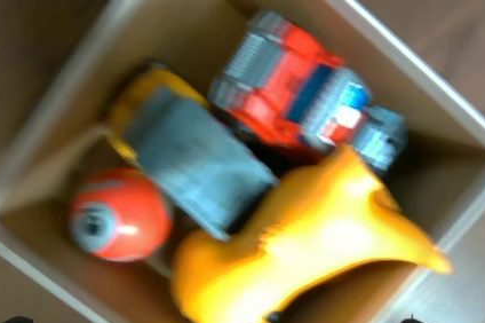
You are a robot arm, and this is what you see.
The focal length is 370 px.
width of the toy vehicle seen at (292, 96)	2.9 inches
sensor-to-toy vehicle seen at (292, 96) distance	7.3 inches
